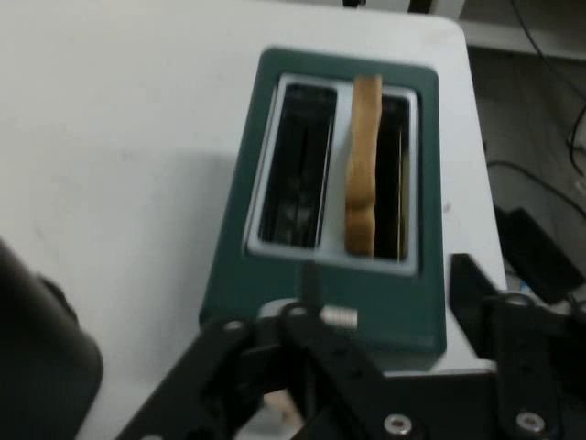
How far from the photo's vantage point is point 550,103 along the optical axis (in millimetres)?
1439

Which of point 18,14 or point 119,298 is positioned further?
point 18,14

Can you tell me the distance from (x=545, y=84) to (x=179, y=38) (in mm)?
1179

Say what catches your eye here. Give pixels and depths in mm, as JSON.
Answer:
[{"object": "toaster", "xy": [338, 183], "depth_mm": 319}, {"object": "toast", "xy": [364, 165], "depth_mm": 270}]

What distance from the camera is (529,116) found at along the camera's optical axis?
140.4 centimetres

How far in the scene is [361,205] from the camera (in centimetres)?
27.6

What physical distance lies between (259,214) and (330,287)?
59 millimetres

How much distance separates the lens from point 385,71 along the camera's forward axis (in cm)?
37.7

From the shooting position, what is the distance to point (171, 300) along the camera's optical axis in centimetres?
43.9

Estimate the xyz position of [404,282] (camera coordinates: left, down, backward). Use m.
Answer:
(-0.057, 0.033, -0.287)

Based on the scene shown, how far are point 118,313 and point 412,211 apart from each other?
9.70 inches

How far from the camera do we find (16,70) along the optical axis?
0.57 m

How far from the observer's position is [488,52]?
1.54 m

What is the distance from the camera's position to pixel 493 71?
58.95 inches

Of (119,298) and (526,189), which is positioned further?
(526,189)

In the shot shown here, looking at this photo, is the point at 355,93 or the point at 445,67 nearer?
the point at 355,93

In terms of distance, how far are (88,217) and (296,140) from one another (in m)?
0.21

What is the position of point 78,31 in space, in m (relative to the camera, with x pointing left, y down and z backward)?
(0.235, -0.205, -0.610)
